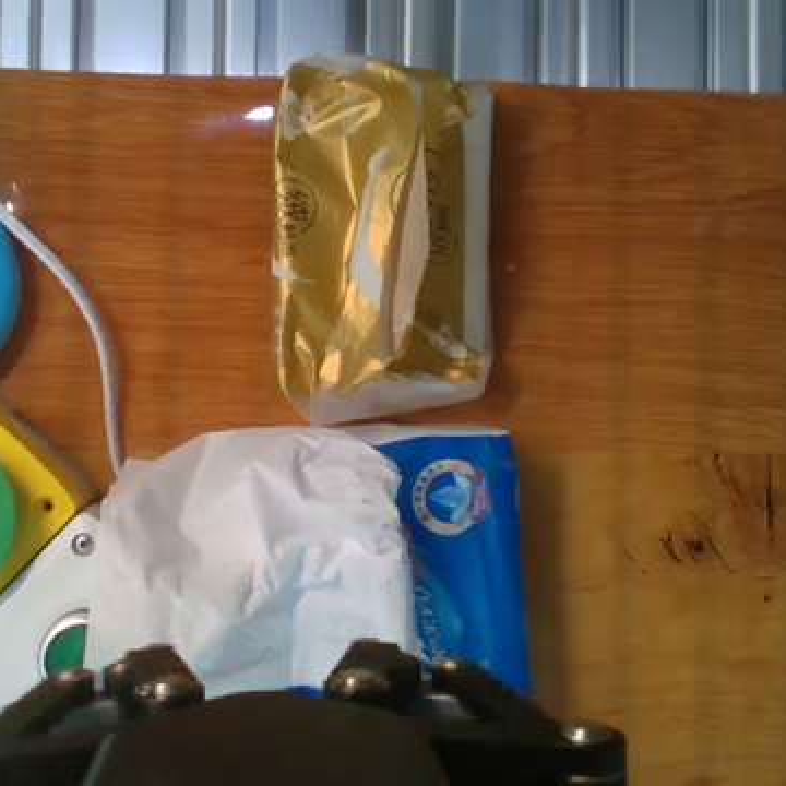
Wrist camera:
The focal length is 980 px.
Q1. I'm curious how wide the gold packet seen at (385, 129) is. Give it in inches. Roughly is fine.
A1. Roughly 4 in

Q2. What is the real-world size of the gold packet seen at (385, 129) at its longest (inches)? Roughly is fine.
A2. Roughly 6 in

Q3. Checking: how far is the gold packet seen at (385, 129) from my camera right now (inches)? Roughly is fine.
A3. Roughly 15 in

